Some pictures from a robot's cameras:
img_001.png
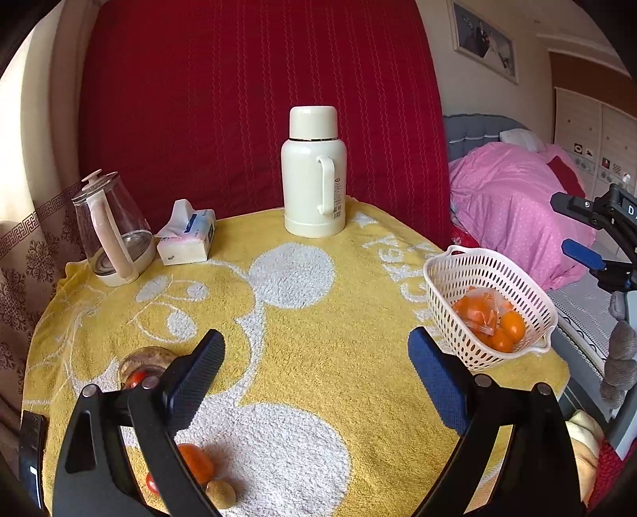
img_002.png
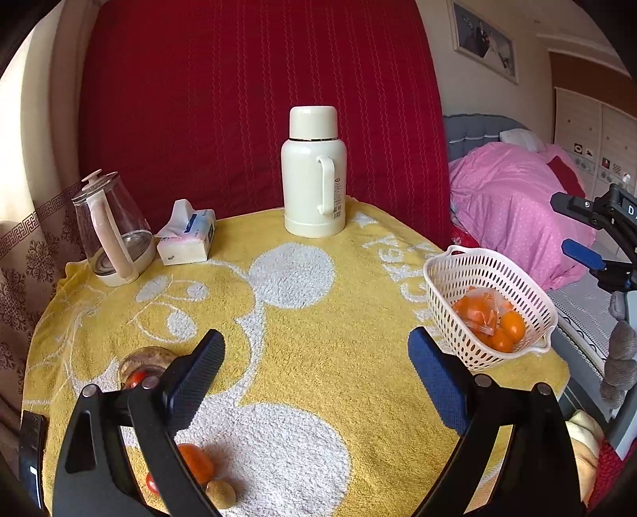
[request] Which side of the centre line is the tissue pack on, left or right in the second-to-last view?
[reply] left
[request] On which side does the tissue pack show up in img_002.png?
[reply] left
